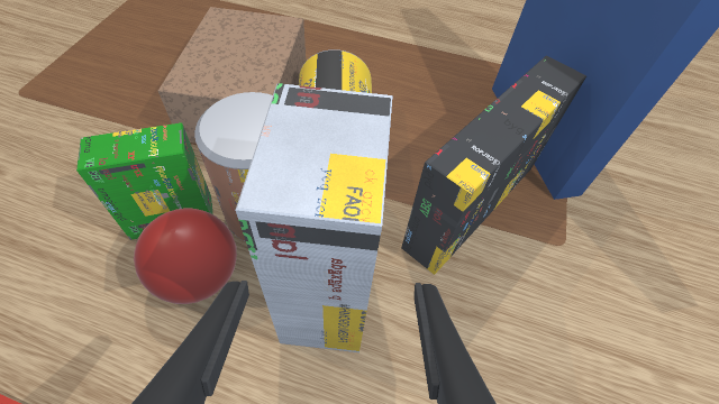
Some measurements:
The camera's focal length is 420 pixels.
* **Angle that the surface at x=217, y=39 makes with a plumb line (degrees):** 90
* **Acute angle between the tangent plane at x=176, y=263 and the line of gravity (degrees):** 53
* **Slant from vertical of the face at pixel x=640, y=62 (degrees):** 0
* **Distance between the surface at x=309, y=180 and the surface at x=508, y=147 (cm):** 16.2
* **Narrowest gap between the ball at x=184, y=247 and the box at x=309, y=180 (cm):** 4.1
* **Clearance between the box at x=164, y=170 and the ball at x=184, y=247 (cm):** 1.2
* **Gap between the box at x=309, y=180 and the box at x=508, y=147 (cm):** 3.1
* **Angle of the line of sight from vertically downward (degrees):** 35
